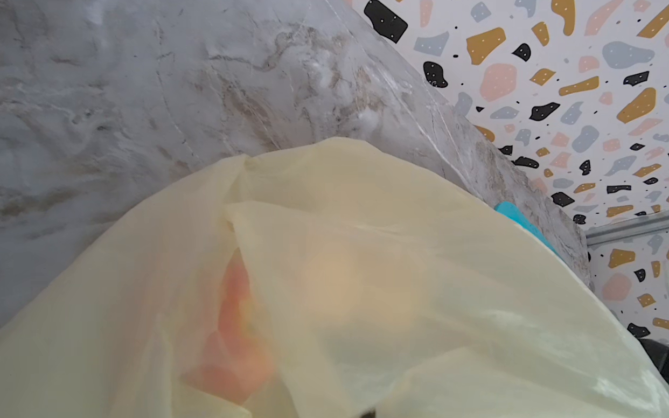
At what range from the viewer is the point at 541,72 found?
0.462m

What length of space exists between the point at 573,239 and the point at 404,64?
0.507 meters

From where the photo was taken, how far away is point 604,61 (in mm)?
428

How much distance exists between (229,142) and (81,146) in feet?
0.283

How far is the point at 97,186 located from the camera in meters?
0.230

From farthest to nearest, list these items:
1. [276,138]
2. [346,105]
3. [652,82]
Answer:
[652,82] > [346,105] > [276,138]

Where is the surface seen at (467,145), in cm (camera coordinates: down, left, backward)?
(-8.4, -19.3, -50.4)

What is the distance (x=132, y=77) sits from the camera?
0.259 m

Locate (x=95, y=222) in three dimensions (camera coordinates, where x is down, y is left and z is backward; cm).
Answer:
(0.8, 13.1, -22.5)

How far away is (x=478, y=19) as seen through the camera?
42.4 cm

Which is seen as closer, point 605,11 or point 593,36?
point 605,11

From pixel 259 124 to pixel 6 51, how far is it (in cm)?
14.1

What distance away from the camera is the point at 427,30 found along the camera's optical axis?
45.1 centimetres

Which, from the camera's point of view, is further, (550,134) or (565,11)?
(550,134)

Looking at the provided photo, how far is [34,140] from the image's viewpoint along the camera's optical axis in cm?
22.1

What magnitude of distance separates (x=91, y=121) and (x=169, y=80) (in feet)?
0.187

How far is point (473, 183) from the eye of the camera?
487 millimetres

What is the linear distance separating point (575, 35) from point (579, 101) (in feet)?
0.359

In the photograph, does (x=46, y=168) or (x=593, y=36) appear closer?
(x=46, y=168)

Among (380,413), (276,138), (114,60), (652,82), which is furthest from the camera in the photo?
(652,82)

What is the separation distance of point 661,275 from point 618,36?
510mm

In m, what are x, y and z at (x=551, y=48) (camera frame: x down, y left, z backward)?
(-0.189, -0.276, -0.432)

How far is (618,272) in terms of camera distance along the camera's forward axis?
27.51 inches
